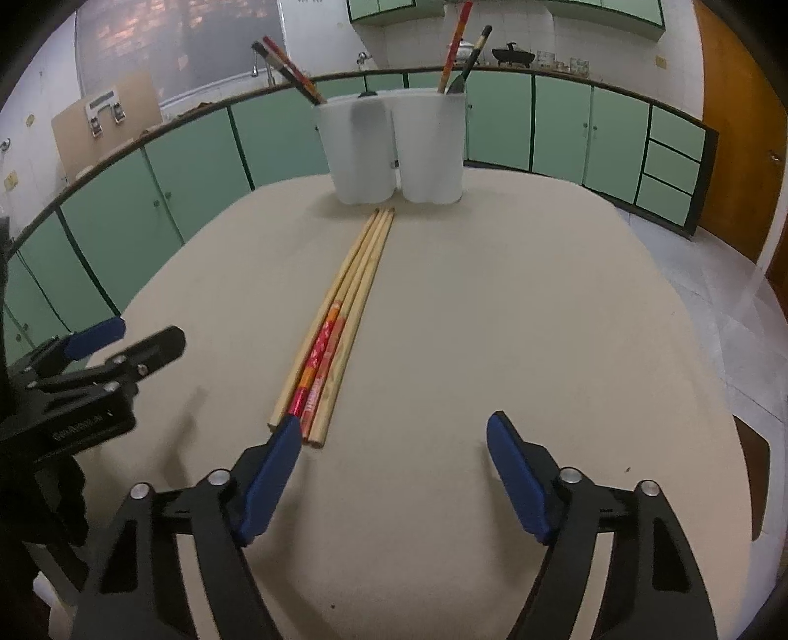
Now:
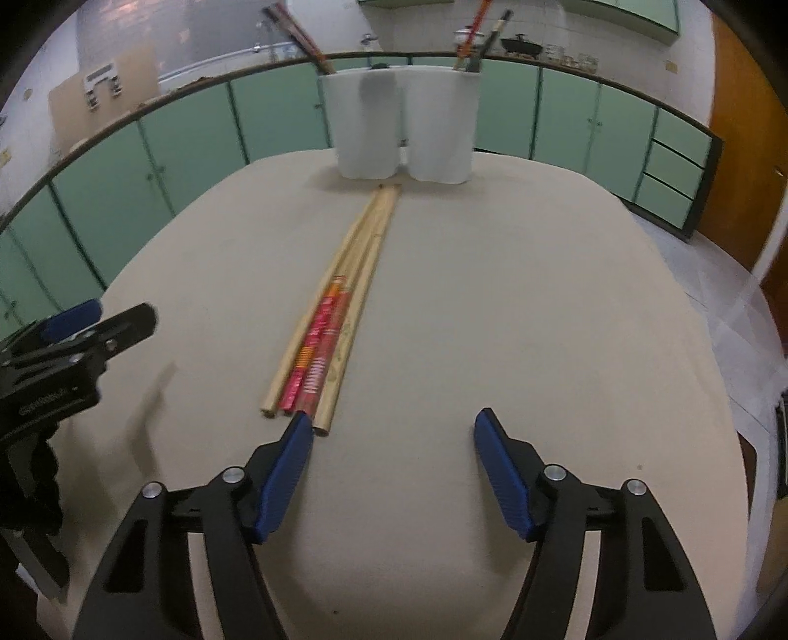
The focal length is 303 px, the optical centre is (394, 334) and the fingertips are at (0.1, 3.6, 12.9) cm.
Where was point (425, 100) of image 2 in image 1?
[413, 124]
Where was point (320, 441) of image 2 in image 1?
[315, 453]
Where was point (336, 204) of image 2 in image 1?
[334, 230]
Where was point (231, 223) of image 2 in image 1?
[235, 252]
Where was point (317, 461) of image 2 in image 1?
[313, 472]
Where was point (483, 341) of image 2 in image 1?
[472, 357]
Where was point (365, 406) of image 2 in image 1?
[358, 420]
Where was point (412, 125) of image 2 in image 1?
[403, 149]
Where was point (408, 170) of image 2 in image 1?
[402, 192]
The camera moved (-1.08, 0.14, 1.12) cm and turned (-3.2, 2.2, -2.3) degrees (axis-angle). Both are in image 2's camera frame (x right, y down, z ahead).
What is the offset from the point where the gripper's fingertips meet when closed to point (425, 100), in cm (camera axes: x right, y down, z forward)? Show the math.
Same point in image 1: (413, 124)
Lens distortion: too large to triangulate
Depth by eye ≈ 20.5 cm
Right of the camera ≈ 2.7 cm
Down from the camera ≈ -20.6 cm
From the fingertips = (right, down, depth) - fingertips = (2.7, -20.6, 20.5) - (0.1, 3.6, 12.9) = (2.6, -24.2, 7.6) cm
Would closing now pinch that exact spot? no
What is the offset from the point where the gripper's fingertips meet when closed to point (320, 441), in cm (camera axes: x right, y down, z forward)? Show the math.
Same point in image 1: (315, 453)
Lens distortion: too large to triangulate
Depth by eye ≈ 12.0 cm
Right of the camera ≈ -3.1 cm
Down from the camera ≈ 4.5 cm
From the fingertips = (right, down, depth) - fingertips = (-3.1, 4.5, 12.0) - (0.1, 3.6, 12.9) = (-3.2, 0.9, -0.9) cm
Would closing now pinch that exact spot? maybe
